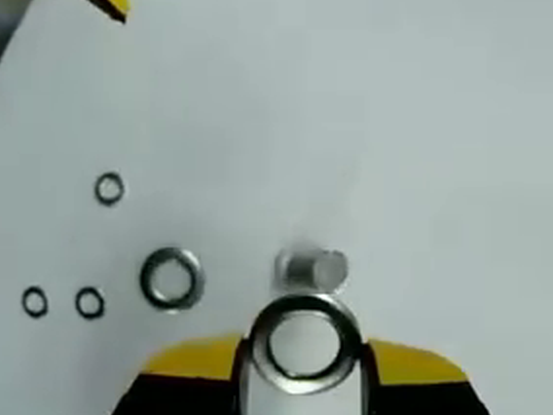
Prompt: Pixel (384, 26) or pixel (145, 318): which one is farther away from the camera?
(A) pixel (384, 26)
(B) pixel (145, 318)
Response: (A) pixel (384, 26)

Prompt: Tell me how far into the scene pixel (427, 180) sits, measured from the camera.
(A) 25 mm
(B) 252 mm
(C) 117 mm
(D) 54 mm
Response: (B) 252 mm

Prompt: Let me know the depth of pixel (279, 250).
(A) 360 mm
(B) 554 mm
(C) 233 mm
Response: (C) 233 mm

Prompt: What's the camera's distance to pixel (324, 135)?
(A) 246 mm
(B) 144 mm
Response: (A) 246 mm

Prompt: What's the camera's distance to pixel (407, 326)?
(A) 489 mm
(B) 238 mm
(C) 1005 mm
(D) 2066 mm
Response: (B) 238 mm

